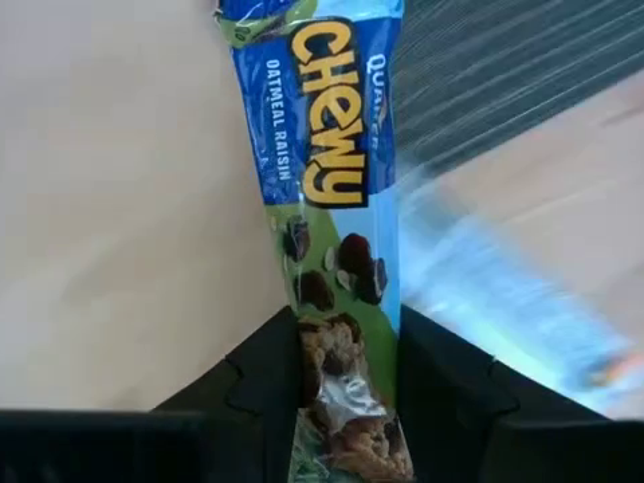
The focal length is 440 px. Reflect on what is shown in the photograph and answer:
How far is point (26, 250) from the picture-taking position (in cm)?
11.7

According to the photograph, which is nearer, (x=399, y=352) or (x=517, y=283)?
(x=399, y=352)

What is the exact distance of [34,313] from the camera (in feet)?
0.387

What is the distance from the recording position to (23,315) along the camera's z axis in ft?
0.385

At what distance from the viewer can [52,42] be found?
118 millimetres

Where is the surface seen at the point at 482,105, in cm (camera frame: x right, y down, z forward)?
(5.4, -4.6, 15.2)

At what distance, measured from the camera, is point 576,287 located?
0.543 ft

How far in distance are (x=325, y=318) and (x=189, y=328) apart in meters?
0.063

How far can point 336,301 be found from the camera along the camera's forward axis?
83mm

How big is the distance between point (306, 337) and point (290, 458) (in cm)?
2.6

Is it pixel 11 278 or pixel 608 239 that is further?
pixel 608 239

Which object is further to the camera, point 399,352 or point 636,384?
point 636,384

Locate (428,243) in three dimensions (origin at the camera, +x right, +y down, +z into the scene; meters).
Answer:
(0.035, 0.001, 0.149)

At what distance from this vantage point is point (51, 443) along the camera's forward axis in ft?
0.112

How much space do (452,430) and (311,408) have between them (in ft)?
0.102

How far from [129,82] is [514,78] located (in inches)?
5.01

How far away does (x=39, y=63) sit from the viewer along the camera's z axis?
11.7 cm
